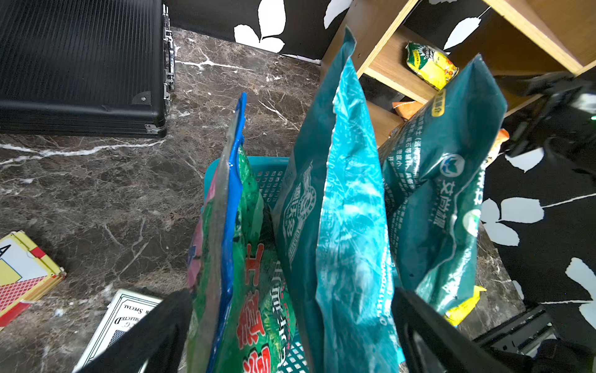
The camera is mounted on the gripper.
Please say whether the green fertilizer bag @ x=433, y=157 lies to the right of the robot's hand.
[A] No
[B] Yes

B

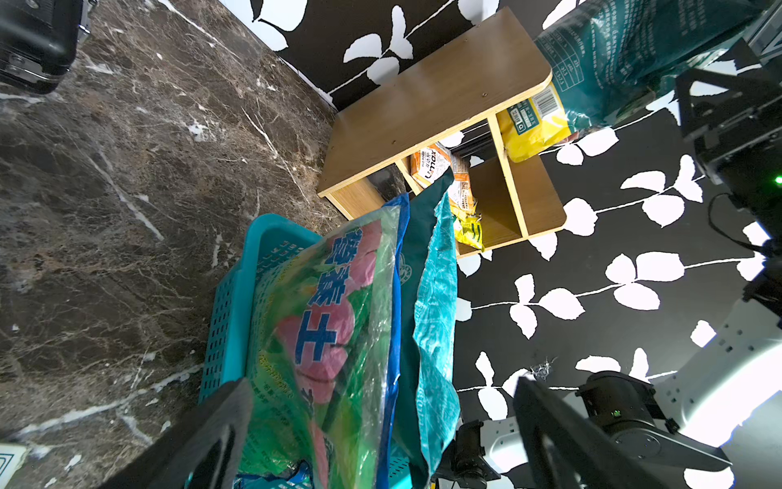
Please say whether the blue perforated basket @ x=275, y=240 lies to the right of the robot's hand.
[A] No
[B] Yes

A

